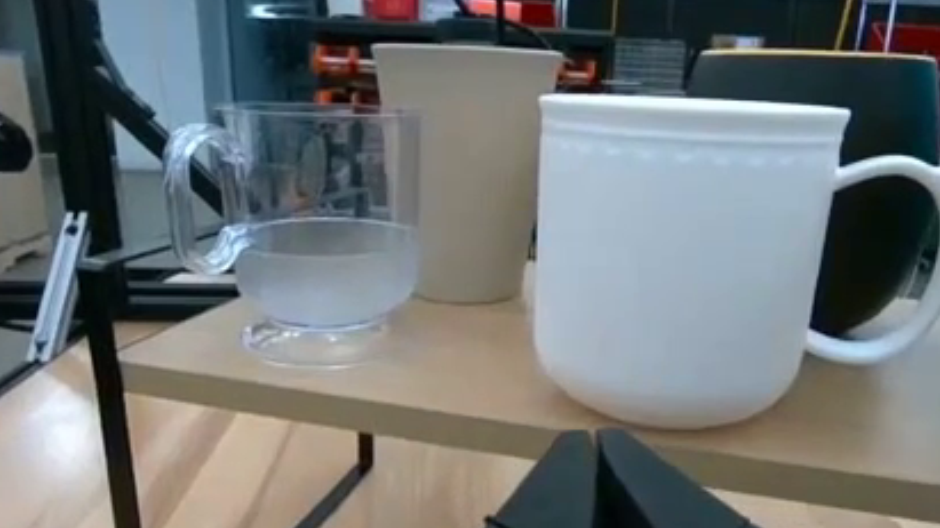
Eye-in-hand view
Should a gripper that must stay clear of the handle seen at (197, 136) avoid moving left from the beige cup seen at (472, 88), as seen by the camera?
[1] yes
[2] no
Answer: 1
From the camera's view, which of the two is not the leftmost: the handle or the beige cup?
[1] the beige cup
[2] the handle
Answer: 1
